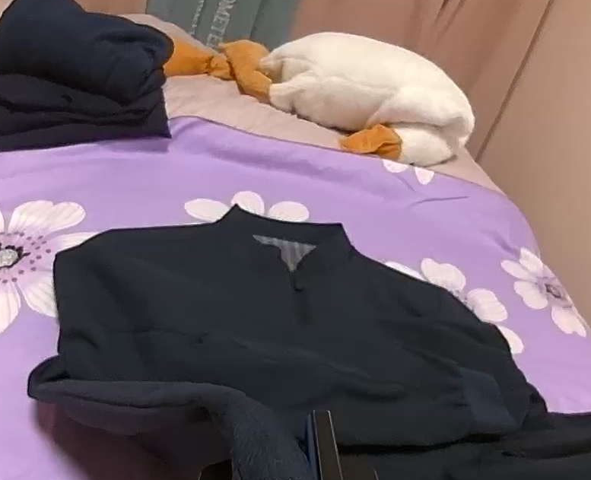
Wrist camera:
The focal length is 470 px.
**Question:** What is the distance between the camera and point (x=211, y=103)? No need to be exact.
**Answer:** 31 inches

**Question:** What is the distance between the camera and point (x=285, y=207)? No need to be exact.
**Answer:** 28 inches

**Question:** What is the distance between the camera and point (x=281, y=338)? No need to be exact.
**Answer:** 17 inches

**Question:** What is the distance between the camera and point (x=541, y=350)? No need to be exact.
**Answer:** 24 inches

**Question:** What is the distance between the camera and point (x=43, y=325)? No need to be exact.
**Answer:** 15 inches

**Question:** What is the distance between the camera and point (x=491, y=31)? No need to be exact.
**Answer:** 55 inches

